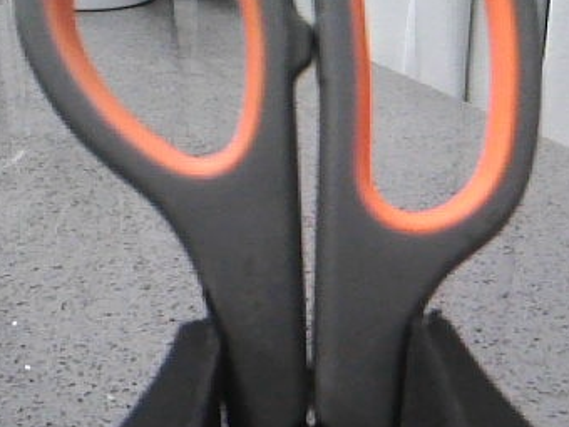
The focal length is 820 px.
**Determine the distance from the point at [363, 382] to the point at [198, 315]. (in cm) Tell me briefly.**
roughly 25.1 centimetres

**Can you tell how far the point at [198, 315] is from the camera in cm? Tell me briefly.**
It's roughly 36.6 centimetres from the lens.

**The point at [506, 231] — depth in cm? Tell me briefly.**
It's roughly 43.9 centimetres from the lens.

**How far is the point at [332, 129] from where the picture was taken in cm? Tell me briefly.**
It's roughly 12.4 centimetres from the lens.

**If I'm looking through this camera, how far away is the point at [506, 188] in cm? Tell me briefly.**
12.6 centimetres from the camera.

